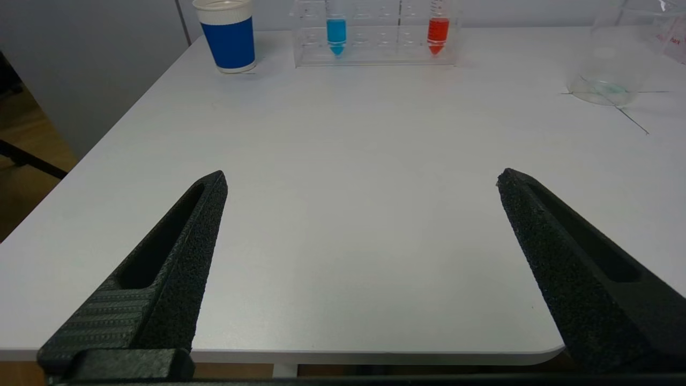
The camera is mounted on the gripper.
- pixel (449, 176) depth estimate (mm): 334
- pixel (532, 345) depth estimate (mm): 212
- pixel (680, 254) depth estimate (mm): 262
- pixel (273, 354) depth estimate (mm): 215
- pixel (389, 240) depth estimate (mm): 278
- pixel (197, 136) depth estimate (mm): 399
